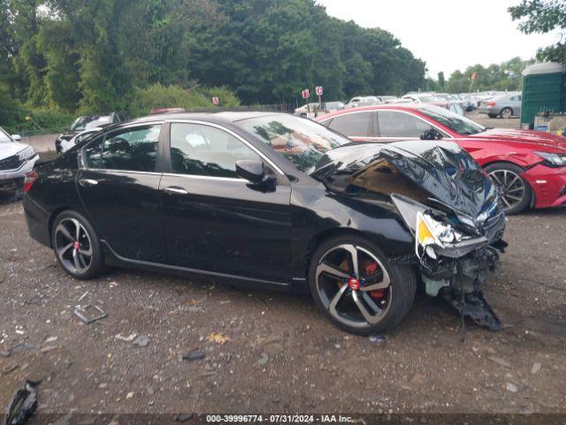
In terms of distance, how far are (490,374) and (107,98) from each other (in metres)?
26.7

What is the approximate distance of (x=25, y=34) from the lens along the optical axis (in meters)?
26.8

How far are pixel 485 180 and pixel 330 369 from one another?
2.24m

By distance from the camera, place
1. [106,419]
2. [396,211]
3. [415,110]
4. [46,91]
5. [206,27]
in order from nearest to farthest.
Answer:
[106,419] < [396,211] < [415,110] < [46,91] < [206,27]

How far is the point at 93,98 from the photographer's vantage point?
2630 cm

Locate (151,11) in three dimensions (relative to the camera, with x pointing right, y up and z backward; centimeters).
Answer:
(-898, 1375, -3353)

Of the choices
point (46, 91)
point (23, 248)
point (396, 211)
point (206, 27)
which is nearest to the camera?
point (396, 211)

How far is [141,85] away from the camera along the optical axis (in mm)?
28047

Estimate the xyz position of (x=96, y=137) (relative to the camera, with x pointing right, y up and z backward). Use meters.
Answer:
(-1.83, 0.73, -4.82)

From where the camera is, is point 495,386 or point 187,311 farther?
point 187,311

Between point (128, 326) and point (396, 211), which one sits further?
point (128, 326)

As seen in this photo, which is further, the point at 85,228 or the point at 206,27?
the point at 206,27

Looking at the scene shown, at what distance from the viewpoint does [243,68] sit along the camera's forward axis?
167 feet

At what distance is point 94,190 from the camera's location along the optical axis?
462 centimetres

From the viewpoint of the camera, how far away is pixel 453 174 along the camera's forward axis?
12.7 feet

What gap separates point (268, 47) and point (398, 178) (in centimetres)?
5036

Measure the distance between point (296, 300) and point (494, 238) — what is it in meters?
1.67

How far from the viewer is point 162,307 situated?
4250mm

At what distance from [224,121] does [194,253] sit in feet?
3.74

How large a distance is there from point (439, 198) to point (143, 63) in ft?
87.2

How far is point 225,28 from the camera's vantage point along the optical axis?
49.6 meters

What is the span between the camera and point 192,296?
4.44 metres

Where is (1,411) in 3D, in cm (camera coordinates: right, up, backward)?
(-169, -119, -294)
